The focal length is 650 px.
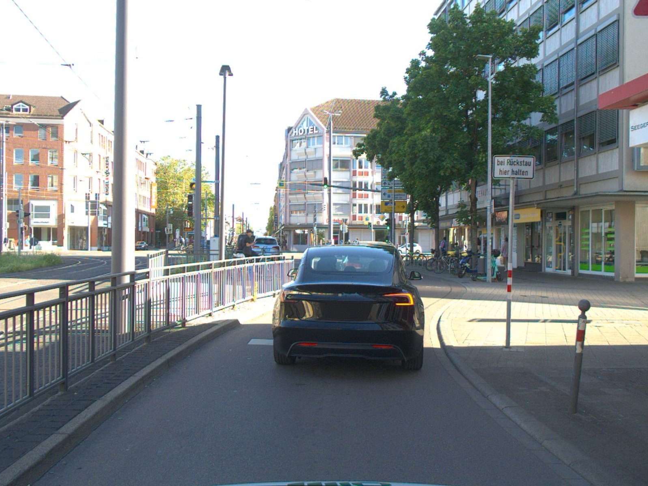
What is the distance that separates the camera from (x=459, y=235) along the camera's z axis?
47.7 metres

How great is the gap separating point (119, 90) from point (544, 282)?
1940 cm

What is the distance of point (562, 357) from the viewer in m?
8.71

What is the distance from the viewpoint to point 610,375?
747 centimetres

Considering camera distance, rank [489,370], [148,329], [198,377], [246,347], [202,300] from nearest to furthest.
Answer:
1. [198,377]
2. [489,370]
3. [148,329]
4. [246,347]
5. [202,300]

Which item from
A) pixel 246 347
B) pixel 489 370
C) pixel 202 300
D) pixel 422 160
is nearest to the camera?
pixel 489 370

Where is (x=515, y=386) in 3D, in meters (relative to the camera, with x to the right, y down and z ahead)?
(2.02, 1.45, 6.97)

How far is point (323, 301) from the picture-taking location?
711 centimetres

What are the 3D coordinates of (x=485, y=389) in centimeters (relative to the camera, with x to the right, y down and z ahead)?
(170, 147, 695)

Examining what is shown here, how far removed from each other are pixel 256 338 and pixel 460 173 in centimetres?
2021

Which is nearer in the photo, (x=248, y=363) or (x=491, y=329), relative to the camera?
(x=248, y=363)

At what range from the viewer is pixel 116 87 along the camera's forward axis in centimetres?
957

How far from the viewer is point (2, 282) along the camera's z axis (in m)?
20.4

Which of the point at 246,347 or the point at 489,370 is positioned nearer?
the point at 489,370

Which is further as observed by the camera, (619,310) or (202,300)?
(619,310)

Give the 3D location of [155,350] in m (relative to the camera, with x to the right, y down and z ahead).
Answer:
(-2.13, 1.29, 8.18)

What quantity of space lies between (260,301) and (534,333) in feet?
19.3

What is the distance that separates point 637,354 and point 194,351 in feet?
19.4

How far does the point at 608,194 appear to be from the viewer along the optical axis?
78.8 feet

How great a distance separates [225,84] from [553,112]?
23.7m

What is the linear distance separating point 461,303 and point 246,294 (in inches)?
216

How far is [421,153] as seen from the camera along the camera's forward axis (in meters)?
27.9

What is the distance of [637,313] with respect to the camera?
1456cm
